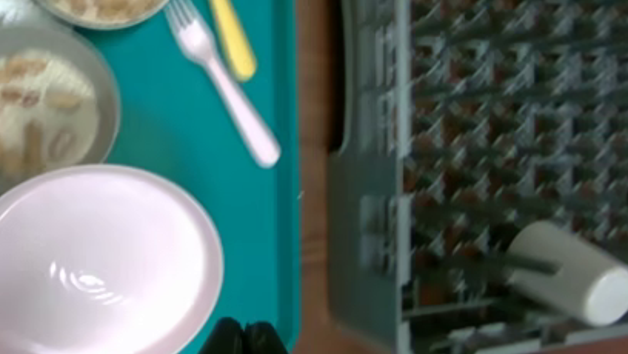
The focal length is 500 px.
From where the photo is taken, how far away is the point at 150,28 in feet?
1.277

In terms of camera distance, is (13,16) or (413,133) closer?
(13,16)

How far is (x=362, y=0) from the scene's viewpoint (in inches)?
16.30

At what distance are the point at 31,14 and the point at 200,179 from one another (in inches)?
7.02

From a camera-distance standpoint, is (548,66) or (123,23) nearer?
(123,23)

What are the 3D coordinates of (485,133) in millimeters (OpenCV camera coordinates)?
(169, -44, 526)

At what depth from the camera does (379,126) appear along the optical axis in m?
0.405

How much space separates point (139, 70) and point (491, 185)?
36.2cm

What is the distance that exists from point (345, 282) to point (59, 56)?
0.983ft

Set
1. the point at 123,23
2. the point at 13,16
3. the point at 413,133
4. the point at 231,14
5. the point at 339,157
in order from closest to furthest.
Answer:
1. the point at 13,16
2. the point at 123,23
3. the point at 231,14
4. the point at 339,157
5. the point at 413,133

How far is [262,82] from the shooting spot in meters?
0.433

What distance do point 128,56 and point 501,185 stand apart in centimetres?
38.4

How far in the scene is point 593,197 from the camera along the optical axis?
58.9 centimetres

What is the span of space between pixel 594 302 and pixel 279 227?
0.274 m

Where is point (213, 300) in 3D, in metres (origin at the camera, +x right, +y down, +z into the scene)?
(-0.079, 0.096, 0.384)

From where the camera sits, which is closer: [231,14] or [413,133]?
[231,14]

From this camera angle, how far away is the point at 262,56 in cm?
43.2

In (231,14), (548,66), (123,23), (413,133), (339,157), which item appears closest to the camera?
(123,23)

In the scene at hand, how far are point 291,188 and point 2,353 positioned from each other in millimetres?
253

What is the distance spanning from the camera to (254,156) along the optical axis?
43.2 cm

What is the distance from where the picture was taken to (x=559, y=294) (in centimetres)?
47.8

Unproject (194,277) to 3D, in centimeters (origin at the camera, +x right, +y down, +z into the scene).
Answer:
(-9.3, 7.8, 38.2)

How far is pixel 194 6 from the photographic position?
40.3 centimetres
